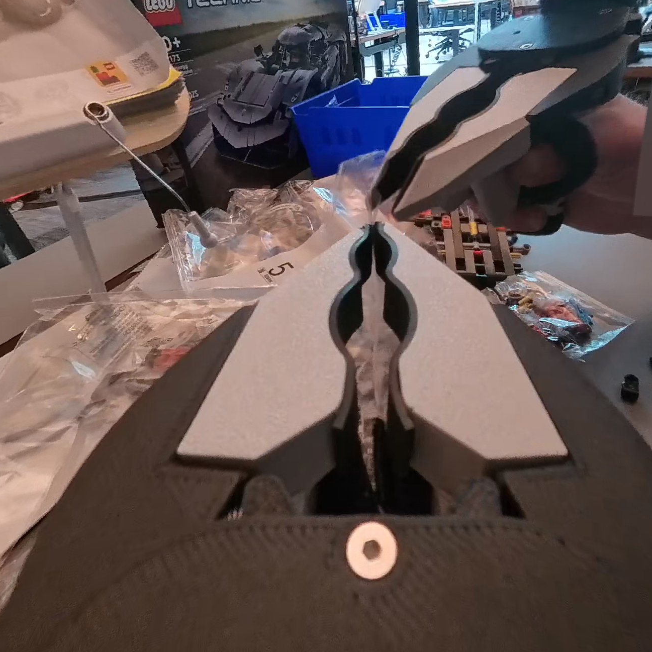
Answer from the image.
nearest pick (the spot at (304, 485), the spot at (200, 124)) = the spot at (304, 485)
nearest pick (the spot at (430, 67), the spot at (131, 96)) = the spot at (131, 96)
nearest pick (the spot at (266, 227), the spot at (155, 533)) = the spot at (155, 533)
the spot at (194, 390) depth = 8.0 centimeters
